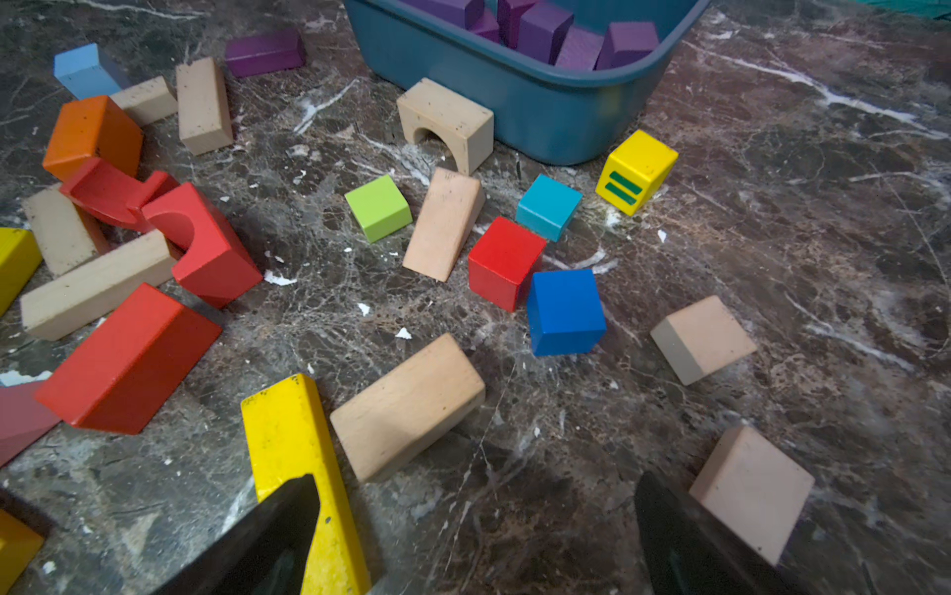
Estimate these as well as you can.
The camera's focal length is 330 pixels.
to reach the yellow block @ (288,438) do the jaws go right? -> no
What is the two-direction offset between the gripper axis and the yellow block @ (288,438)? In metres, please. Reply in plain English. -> It's 0.082 metres left and 0.026 metres down.
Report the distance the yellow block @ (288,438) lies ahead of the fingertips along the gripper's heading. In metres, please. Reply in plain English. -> Close to 0.044 metres.
